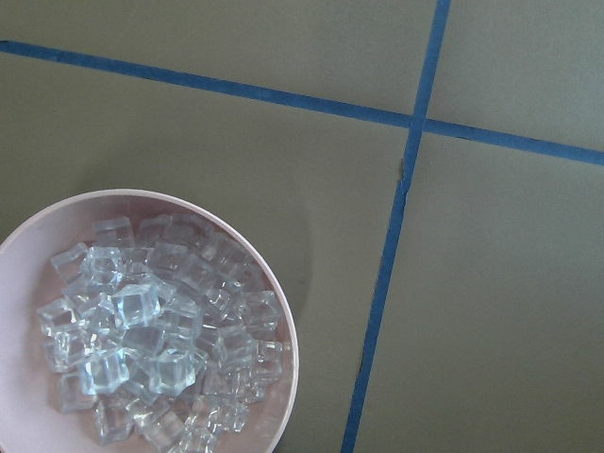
Tell me how far into the scene the point at <230, 95> sits, measured from the camera. Measure in cm. -> 34.0
Tell me how far into the scene the point at <443, 217> sits, measured from the camera. Measure in cm. -> 33.8
Tell me how far into the scene the point at <272, 433> sits, measured from the camera. Measure in cm. -> 26.4
Tell me how far into the scene the point at <303, 14> sits, measured from the camera. Measure in cm. -> 33.4
Tell me how far into the scene the point at <539, 169> sits, measured from the camera. Measure in cm. -> 33.2
